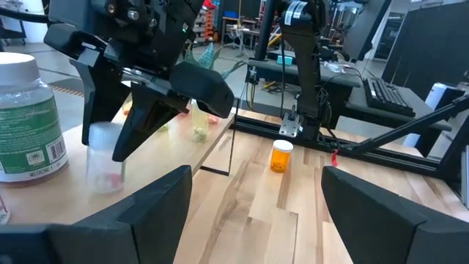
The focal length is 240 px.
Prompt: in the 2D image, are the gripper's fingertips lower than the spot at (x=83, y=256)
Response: No

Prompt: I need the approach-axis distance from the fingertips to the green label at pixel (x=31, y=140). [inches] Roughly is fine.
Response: Around 4 in

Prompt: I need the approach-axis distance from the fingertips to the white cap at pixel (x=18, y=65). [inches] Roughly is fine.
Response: Around 4 in

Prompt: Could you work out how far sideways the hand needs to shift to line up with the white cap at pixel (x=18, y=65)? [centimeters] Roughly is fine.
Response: Left 19 cm

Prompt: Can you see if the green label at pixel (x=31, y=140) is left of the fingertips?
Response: Yes

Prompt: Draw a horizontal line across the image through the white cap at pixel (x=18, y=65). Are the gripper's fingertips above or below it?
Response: Below

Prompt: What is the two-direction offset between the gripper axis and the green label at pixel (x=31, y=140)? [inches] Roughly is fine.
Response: Left 8 in / down 1 in

